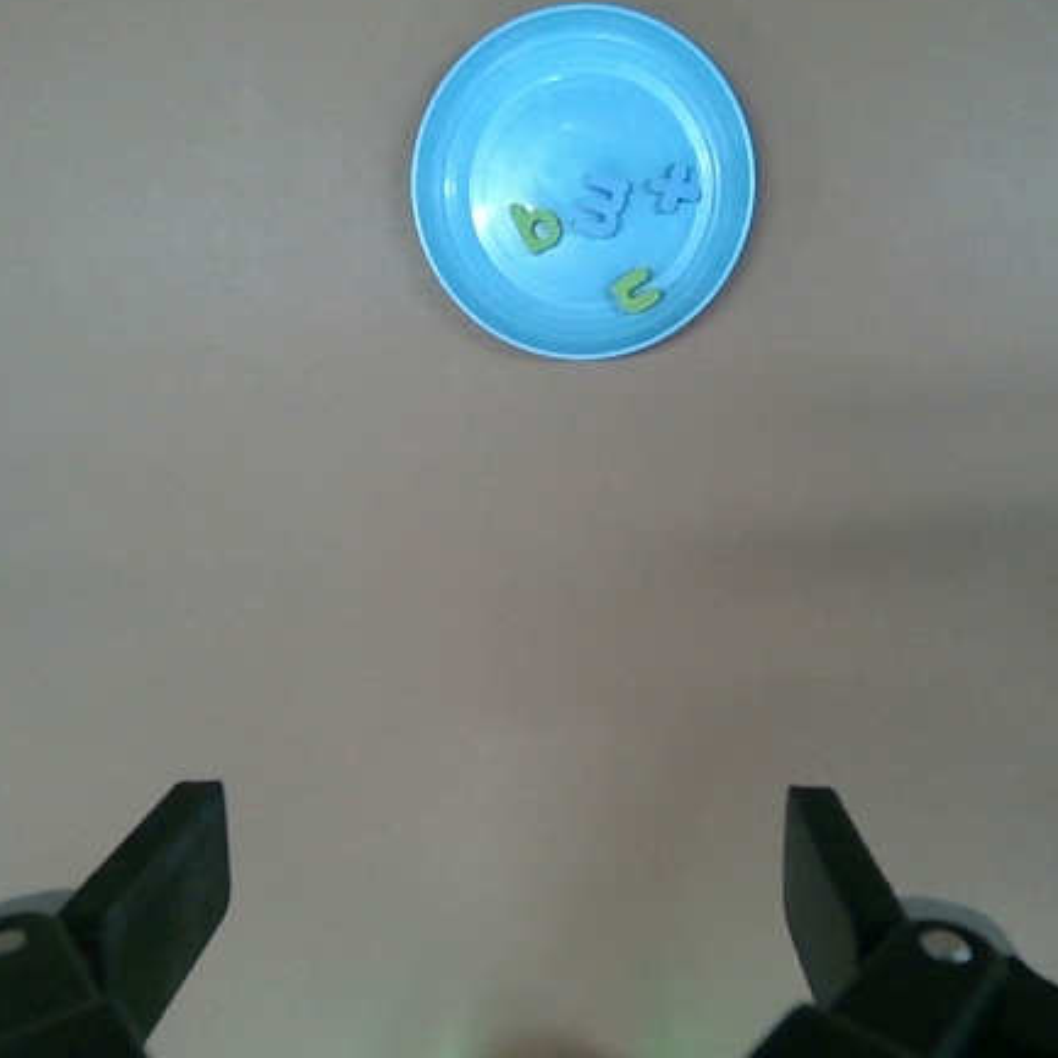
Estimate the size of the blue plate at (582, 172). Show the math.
True span ≈ 19.9 cm
Edges: (583, 6), (583, 357)
Span in pixels = 357 - 6 = 351 px
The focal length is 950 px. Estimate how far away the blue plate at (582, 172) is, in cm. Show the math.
Distance = focal length · true span / span in pixels = 950 · 19.9 / 351 = 53.9 cm
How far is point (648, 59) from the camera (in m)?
0.54
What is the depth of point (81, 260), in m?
0.59
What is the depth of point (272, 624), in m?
0.64
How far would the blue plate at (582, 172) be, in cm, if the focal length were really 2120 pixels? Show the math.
Distance = focal length · true span / span in pixels = 2120 · 19.9 / 351 = 120.2 cm
